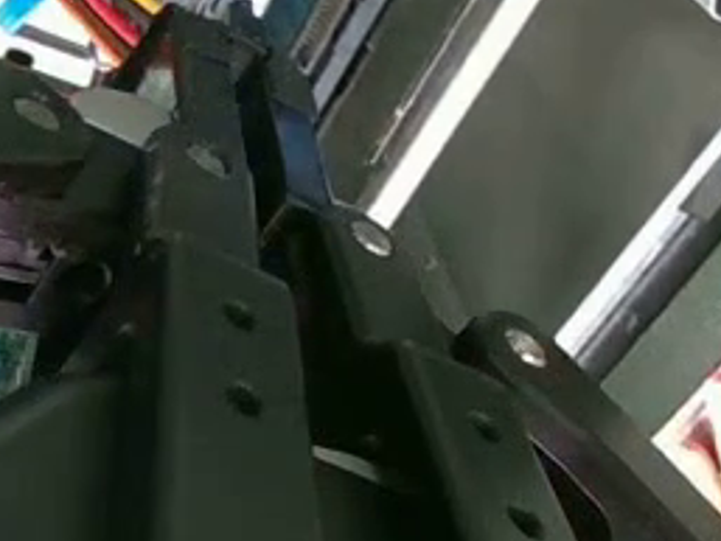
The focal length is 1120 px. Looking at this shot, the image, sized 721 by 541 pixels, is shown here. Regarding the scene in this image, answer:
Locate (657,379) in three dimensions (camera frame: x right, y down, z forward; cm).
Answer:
(5.3, 1.9, 21.8)

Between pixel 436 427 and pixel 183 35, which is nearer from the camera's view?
pixel 436 427

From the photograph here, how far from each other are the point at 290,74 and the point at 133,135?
1.54 inches

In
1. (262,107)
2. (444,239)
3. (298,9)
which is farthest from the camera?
(444,239)

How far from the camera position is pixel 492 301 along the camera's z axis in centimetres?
27.5

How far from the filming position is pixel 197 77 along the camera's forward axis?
0.454 feet

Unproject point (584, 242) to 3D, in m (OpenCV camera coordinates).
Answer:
(0.046, -0.006, 0.247)

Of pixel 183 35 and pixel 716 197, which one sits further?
pixel 716 197

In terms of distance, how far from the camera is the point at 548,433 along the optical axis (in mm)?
116

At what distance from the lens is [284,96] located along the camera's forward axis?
0.494 feet

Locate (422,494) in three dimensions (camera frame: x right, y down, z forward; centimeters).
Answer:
(0.4, 1.8, 9.3)

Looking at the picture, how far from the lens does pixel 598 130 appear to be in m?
0.254

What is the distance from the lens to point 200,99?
5.25 inches

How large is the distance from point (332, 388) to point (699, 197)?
0.110 m

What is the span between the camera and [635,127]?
24.1 cm

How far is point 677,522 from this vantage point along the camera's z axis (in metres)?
0.108

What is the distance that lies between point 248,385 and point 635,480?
1.73 inches

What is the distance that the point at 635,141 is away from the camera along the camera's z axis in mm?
239

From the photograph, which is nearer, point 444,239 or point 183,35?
point 183,35

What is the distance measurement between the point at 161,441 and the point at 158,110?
2.54 inches

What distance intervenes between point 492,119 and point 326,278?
0.190m

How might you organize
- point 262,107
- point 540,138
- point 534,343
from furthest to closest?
point 540,138 → point 262,107 → point 534,343

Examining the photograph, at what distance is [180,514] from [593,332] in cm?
15.7
